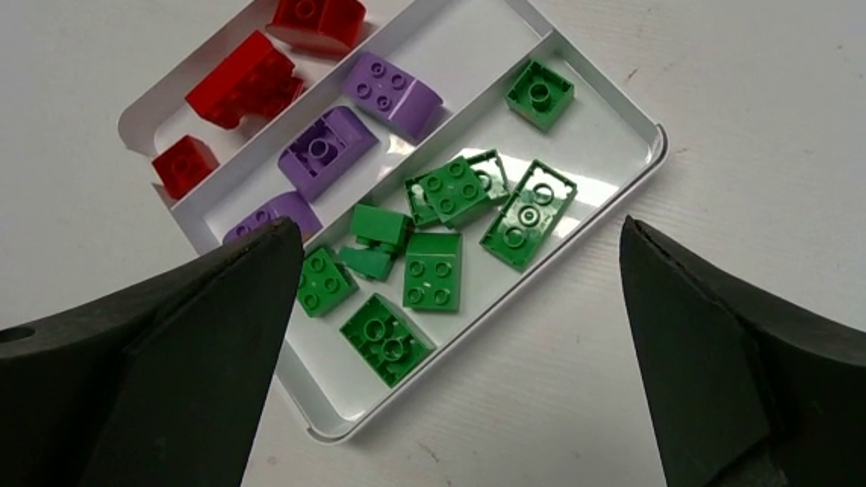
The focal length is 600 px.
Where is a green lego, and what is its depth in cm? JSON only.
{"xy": [539, 201], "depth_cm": 37.1}
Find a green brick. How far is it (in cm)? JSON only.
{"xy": [539, 96], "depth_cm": 38.8}
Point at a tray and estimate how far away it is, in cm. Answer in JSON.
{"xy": [445, 17], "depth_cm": 41.8}
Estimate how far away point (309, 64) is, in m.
0.426
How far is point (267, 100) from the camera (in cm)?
39.9
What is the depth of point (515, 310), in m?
0.372
